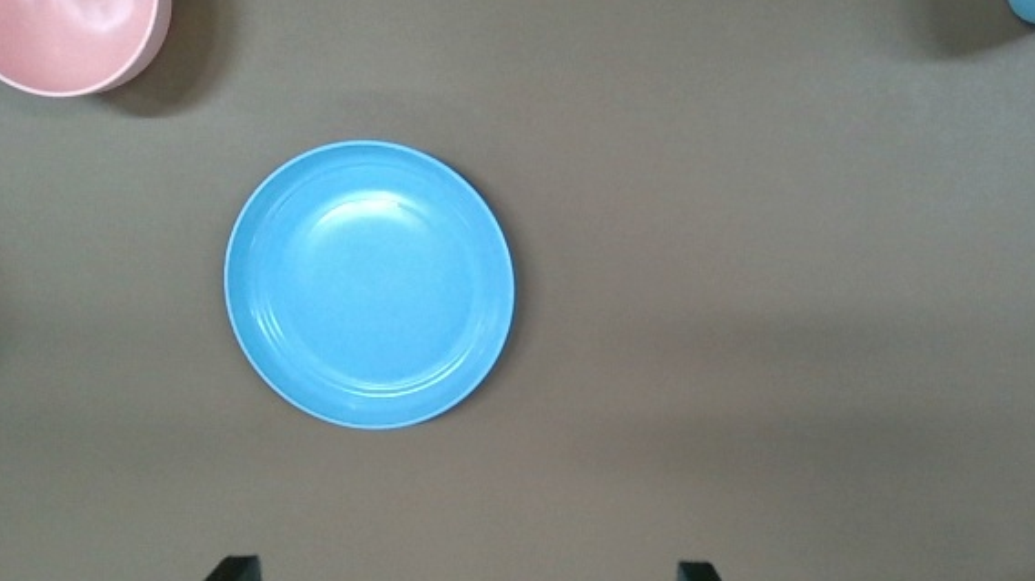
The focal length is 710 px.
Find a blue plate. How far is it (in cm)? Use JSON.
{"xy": [368, 268], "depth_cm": 49.8}
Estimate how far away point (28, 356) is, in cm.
52.0
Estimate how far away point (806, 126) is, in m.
0.477
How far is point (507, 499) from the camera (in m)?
0.533
